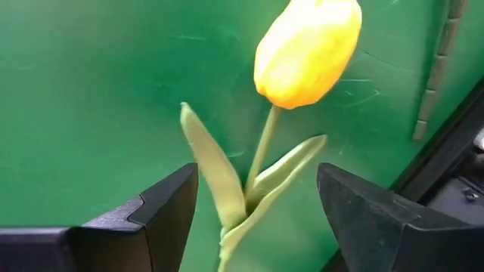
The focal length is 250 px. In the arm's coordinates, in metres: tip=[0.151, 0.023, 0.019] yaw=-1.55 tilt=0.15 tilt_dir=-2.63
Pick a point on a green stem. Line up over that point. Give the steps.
Green stem: at (273, 116)
Where the gripper would land: (255, 137)
Gap right in the picture: about 0.009 m
Gap up in the picture: about 0.013 m
Picture right, in the arm's axes = (cos(yaw), sin(yaw)) = (cos(-1.55), sin(-1.55)) = (0.021, -1.000)
Picture up, in the arm's axes = (-sin(yaw), cos(yaw)) = (1.000, 0.021)
Move = gap right * picture right + gap up * picture up = 0.009 * (0.021, -1.000) + 0.013 * (1.000, 0.021) = (0.013, -0.009) m
Target = tip + move = (0.151, 0.023) + (0.013, -0.009) = (0.164, 0.014) m
Length of the move = sqrt(0.013^2 + (-0.009)^2) = 0.016 m
Lined up before moving (within 0.02 m)? 0.016 < 0.02, so yes
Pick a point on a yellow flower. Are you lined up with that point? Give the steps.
Yellow flower: at (306, 46)
Where the gripper would land: (255, 137)
Gap right in the picture: about 0.014 m
Gap up in the picture: about 0.054 m
Picture right, in the arm's axes = (cos(yaw), sin(yaw)) = (cos(-1.55), sin(-1.55)) = (0.021, -1.000)
Picture up, in the arm's axes = (-sin(yaw), cos(yaw)) = (1.000, 0.021)
Move = gap right * picture right + gap up * picture up = 0.014 * (0.021, -1.000) + 0.054 * (1.000, 0.021) = (0.054, -0.013) m
Target = tip + move = (0.151, 0.023) + (0.054, -0.013) = (0.205, 0.010) m
Length of the move = sqrt(0.054^2 + (-0.013)^2) = 0.056 m
Lined up (within 0.02 m)? 0.056 >= 0.02, so no
